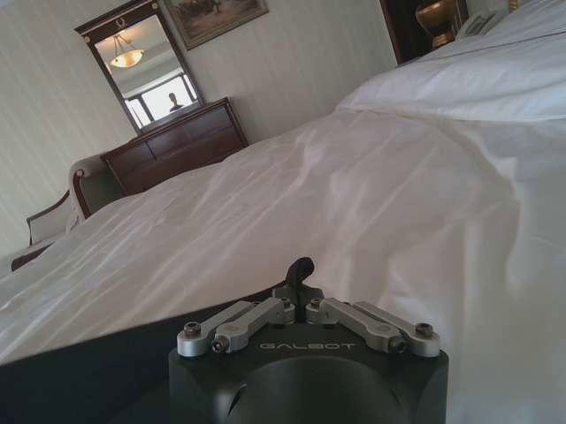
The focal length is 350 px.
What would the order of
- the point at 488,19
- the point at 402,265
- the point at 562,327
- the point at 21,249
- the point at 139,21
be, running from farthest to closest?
the point at 21,249, the point at 139,21, the point at 488,19, the point at 402,265, the point at 562,327

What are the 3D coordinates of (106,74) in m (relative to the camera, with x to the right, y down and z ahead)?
(-1.523, -1.242, 3.040)

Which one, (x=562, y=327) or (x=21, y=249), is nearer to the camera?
(x=562, y=327)

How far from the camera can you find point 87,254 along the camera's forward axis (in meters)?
0.812

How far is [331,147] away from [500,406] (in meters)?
0.604

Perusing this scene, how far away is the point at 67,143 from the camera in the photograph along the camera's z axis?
324.7 cm

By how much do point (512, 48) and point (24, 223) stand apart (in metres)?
4.135

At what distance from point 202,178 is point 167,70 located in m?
2.399

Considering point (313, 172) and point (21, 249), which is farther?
point (21, 249)

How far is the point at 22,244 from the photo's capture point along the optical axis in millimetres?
3512

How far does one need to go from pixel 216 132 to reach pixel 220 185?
6.841ft

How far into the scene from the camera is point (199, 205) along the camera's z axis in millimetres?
800

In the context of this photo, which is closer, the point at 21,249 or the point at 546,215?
the point at 546,215

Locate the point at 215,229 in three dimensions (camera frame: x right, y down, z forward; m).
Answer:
(-0.105, 0.025, 0.578)

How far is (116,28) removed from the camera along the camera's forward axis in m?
2.937

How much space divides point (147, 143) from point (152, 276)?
2.589 m

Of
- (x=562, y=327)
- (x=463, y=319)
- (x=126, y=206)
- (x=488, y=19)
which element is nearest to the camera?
(x=562, y=327)

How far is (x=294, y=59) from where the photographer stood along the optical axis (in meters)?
3.171

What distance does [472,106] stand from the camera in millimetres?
598

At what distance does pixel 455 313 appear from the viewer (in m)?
0.221

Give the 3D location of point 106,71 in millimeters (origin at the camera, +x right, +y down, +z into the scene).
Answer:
(-1522, -1264, 3038)

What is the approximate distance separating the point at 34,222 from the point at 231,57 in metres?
2.478

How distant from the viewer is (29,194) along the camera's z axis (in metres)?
3.366
